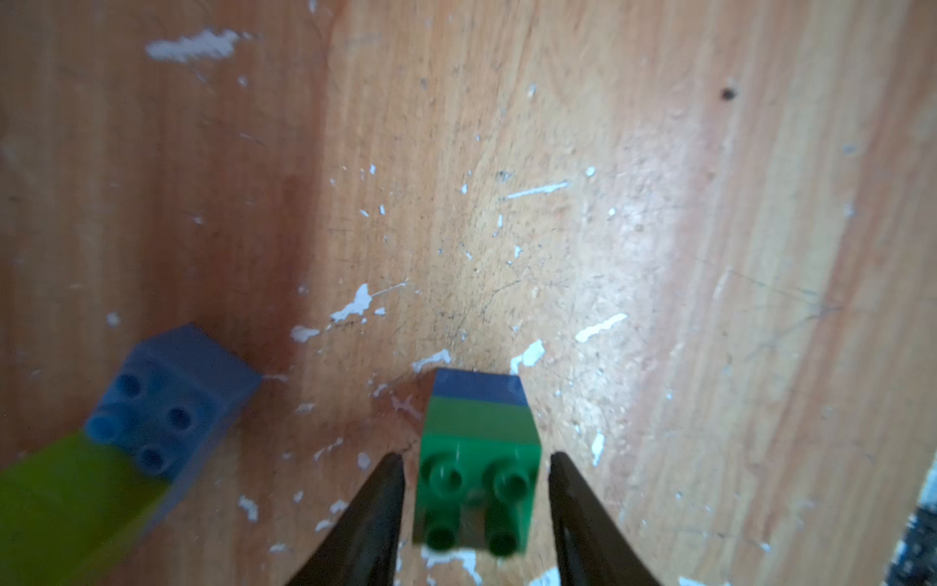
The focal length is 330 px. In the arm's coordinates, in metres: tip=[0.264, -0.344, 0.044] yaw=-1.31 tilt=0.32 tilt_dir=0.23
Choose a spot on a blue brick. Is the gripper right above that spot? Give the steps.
Blue brick: at (172, 401)
Going straight down, the gripper lands at: (474, 469)
Error right in the picture ≈ -0.090 m
Error up in the picture ≈ 0.018 m
Picture right, in the arm's axes = (cos(yaw), sin(yaw)) = (cos(-1.31), sin(-1.31)) = (0.258, -0.966)
Picture up, in the arm's axes = (-sin(yaw), cos(yaw)) = (0.966, 0.258)
Move = error right · picture right + error up · picture up = -0.090 · (0.258, -0.966) + 0.018 · (0.966, 0.258) = (-0.006, 0.092) m
Goal = tip + move = (0.264, -0.344) + (-0.006, 0.092) = (0.258, -0.252) m
Length of the move = √((-0.006)² + 0.092²) = 0.092 m
Lined up (within 0.02 m)? 0.092 ≥ 0.02, so no
